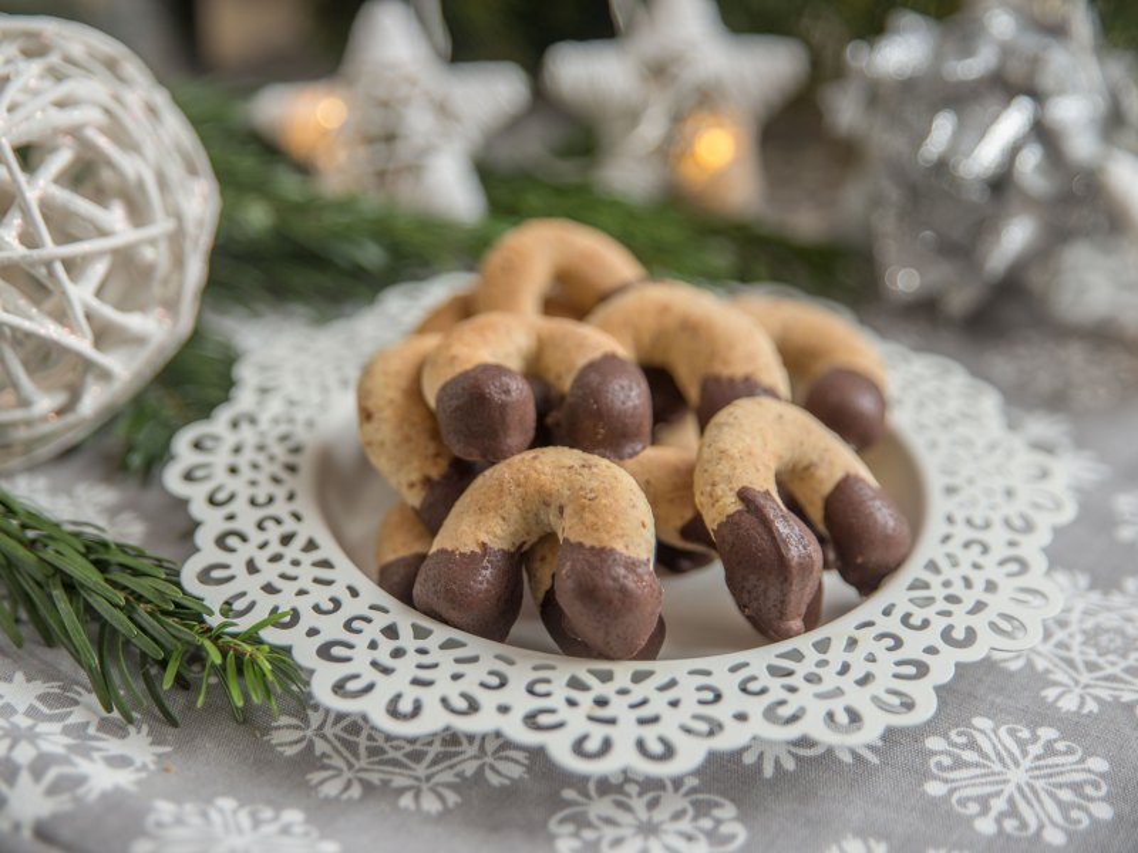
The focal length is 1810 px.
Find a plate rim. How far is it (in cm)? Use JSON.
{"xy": [618, 671], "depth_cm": 40.3}
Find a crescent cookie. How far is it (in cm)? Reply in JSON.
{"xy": [582, 559], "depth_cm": 40.2}
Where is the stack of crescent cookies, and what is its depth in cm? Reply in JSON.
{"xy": [622, 449], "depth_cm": 43.9}
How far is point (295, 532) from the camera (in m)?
0.451
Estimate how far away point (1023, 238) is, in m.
0.596
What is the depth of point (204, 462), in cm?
47.5
